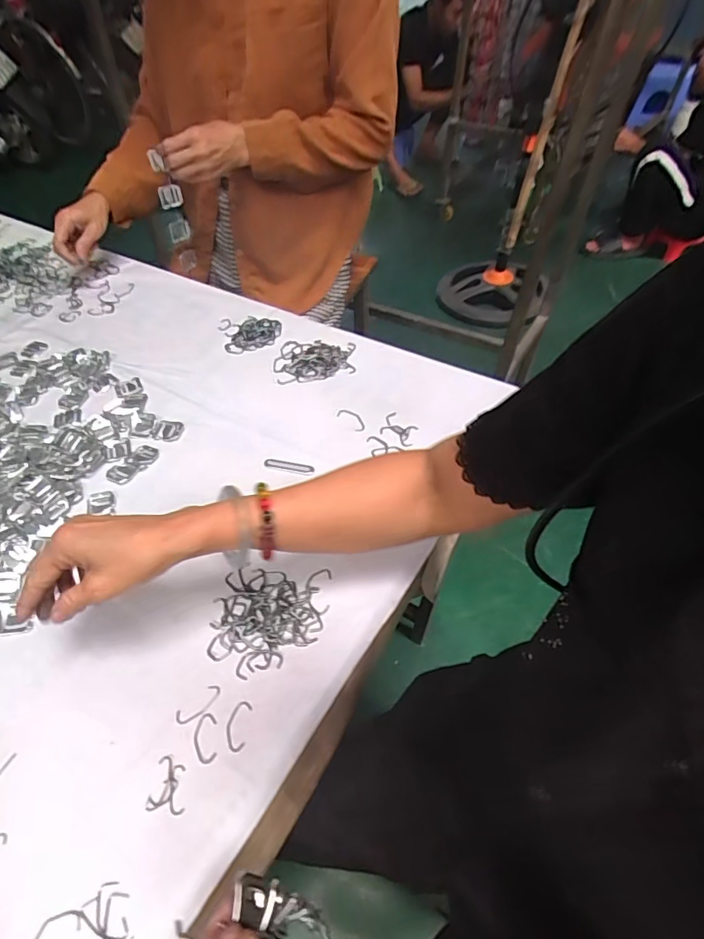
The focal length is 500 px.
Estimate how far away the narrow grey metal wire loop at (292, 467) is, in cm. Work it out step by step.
Endpoints: (263, 462), (315, 471)
Physical span ~ 5.9 cm
Apparent span = sqrt((315 - 263)**2 + (471 - 462)**2) = 53 px
Distance = focal length * physical span / apparent span = 500 * 5.9 / 53 = 55.7 cm
